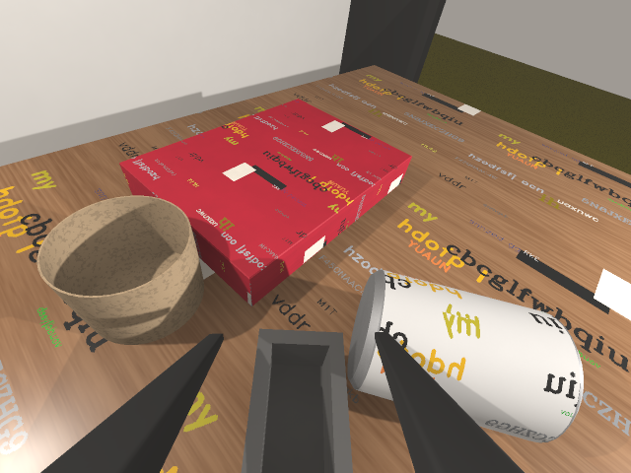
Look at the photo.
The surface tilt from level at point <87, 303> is 90°.
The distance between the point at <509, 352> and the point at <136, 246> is 0.261 m.
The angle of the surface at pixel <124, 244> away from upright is 2°.
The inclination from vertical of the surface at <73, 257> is 1°.
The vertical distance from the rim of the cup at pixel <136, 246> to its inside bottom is 0.058 m.
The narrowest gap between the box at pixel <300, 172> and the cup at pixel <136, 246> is 0.006 m.
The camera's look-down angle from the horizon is 47°.
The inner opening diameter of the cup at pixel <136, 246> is 0.079 m.
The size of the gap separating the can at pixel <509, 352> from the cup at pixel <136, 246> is 0.114 m.
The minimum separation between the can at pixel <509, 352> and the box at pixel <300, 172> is 0.059 m.
